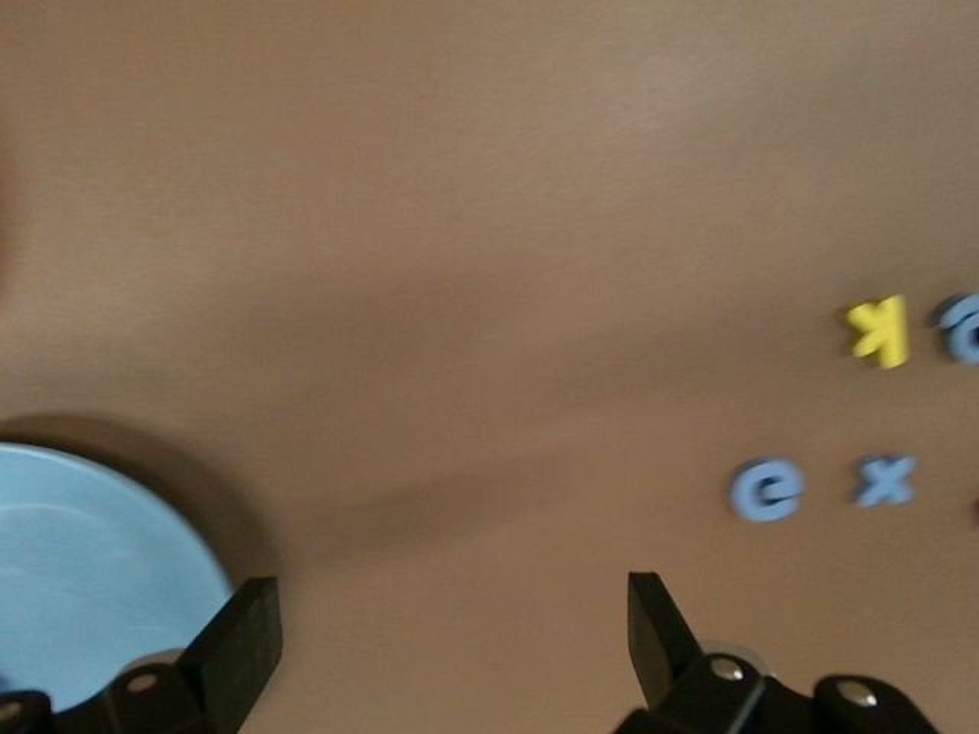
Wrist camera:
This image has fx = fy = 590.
Seen from the wrist camera, should the robot steer its gripper right or left to approach the blue letter at x=767, y=485?

right

Which image half, left or right, should the arm drop a lid in so it is on the other side from the yellow letter at x=881, y=324?

left

